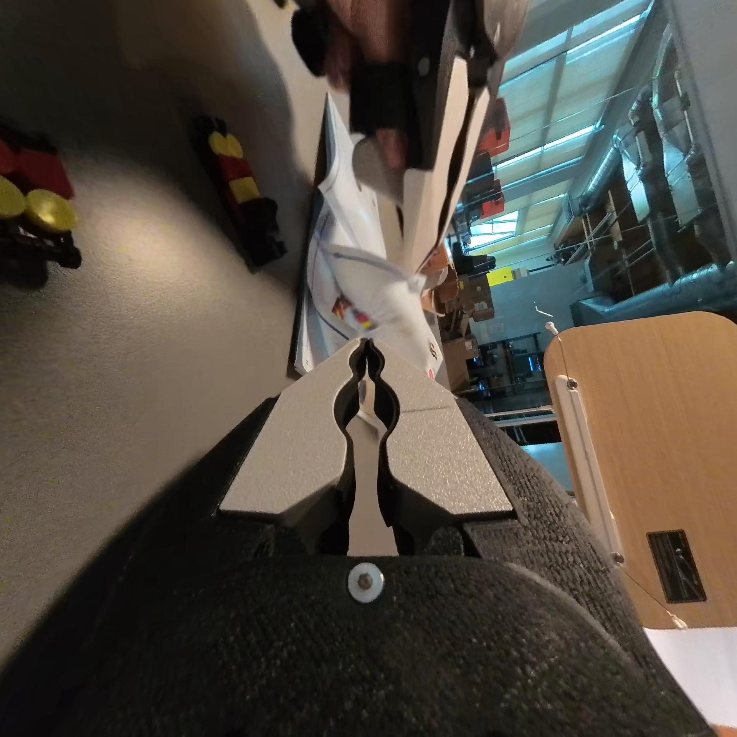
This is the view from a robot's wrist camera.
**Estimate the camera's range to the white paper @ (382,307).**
17.5 centimetres.

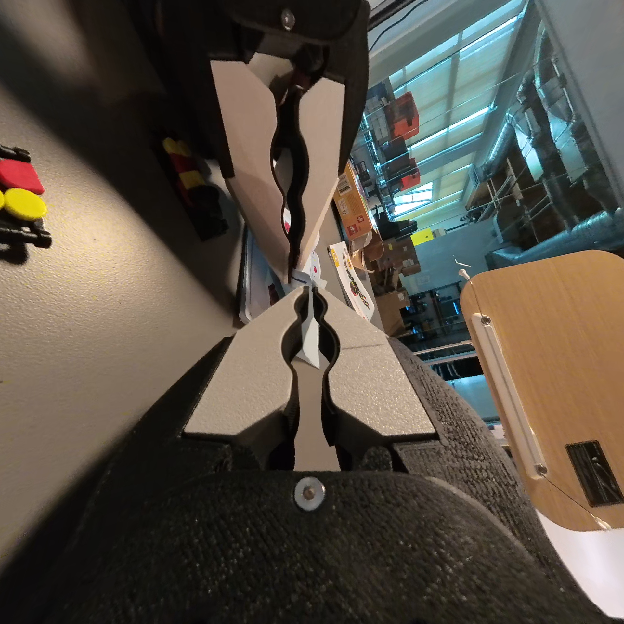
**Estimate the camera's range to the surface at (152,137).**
12.7 centimetres.

